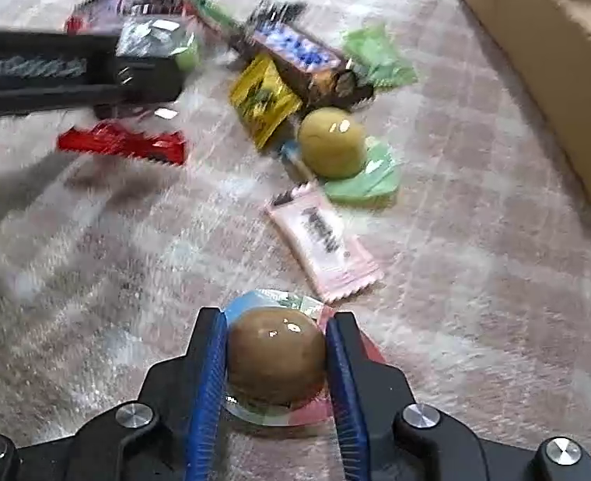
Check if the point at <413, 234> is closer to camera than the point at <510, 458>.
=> no
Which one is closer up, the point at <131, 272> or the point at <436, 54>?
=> The point at <131, 272> is closer.
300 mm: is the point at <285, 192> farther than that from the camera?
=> no
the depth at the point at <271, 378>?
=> Around 114 mm.
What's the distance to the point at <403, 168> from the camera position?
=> 188 mm from the camera.
